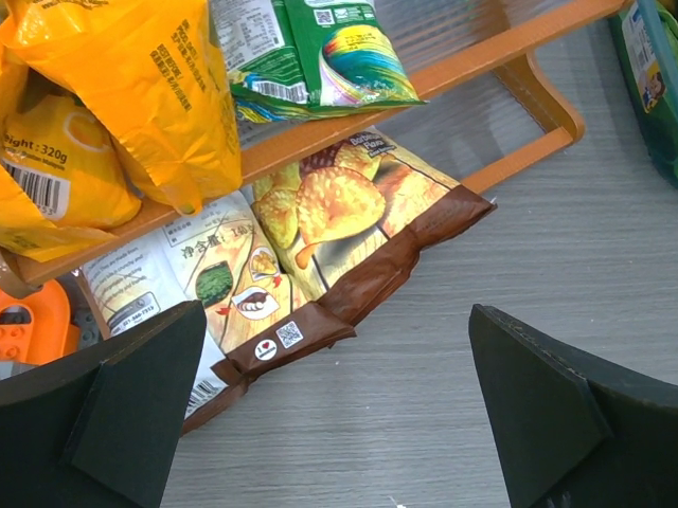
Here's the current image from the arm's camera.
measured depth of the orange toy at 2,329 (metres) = 0.372
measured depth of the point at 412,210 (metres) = 0.361
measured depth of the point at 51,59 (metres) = 0.172
